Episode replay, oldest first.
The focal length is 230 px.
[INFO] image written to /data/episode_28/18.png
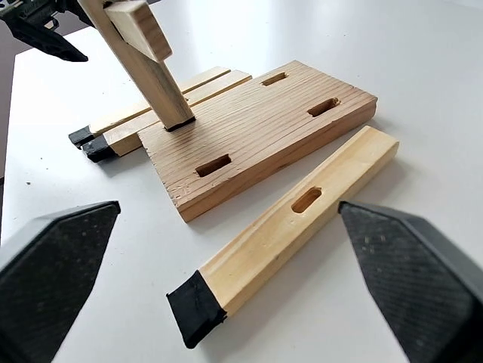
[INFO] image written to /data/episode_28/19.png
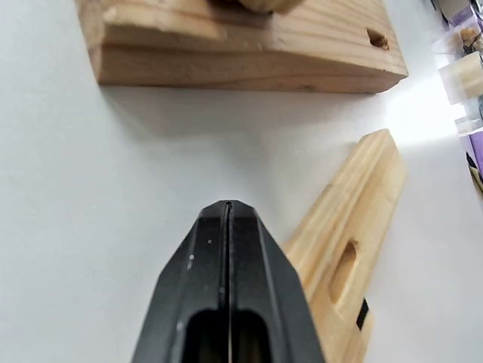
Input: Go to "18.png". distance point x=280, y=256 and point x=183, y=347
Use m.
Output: 0.087
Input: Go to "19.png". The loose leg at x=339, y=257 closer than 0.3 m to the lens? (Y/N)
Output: Y
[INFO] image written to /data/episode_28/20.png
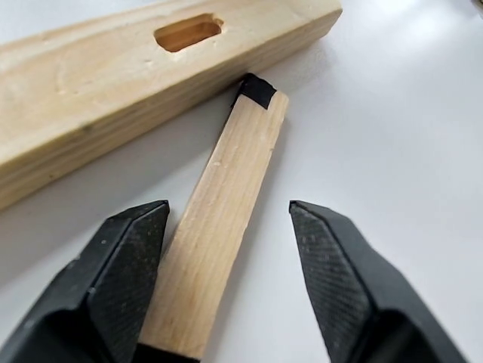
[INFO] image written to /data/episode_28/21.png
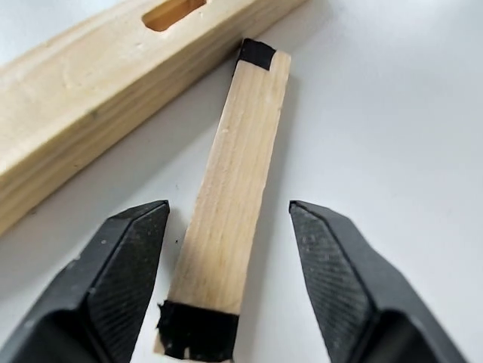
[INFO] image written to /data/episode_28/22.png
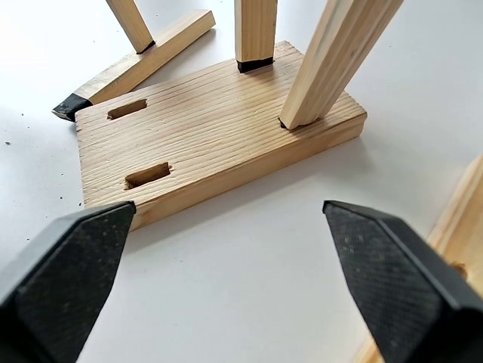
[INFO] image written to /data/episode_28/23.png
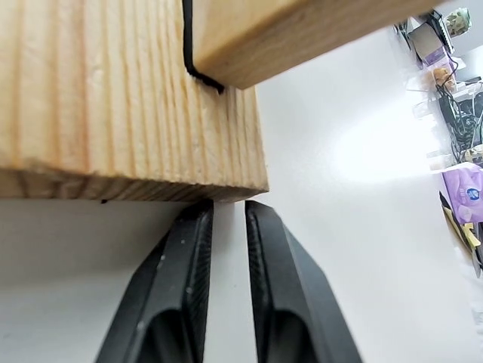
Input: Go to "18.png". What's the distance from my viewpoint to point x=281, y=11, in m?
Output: 0.483
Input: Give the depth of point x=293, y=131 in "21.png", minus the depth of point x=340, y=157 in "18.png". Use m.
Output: -0.068
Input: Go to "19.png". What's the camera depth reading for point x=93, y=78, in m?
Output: 0.081
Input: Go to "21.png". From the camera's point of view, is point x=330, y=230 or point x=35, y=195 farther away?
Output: point x=35, y=195
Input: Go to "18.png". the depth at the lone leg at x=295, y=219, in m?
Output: 0.170
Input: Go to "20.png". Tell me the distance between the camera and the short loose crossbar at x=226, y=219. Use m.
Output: 0.098
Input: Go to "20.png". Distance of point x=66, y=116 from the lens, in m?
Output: 0.077
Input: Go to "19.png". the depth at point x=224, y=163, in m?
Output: 0.104
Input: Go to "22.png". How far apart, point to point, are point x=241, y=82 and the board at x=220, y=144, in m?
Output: 0.077
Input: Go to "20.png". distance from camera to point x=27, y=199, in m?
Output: 0.086
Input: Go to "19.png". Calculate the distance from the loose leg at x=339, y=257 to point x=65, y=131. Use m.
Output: 0.123
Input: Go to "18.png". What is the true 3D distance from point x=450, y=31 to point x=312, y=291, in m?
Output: 0.439
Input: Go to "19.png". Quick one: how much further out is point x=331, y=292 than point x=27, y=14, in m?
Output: 0.033
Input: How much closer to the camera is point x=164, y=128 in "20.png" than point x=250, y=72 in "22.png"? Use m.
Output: 0.112
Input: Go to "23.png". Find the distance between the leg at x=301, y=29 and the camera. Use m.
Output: 0.056
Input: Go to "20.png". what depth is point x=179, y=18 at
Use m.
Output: 0.104
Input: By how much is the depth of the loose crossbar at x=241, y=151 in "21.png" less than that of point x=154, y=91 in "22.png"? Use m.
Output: 0.123
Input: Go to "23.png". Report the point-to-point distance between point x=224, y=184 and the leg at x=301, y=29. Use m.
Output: 0.047
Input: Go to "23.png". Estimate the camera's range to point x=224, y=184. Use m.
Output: 0.078
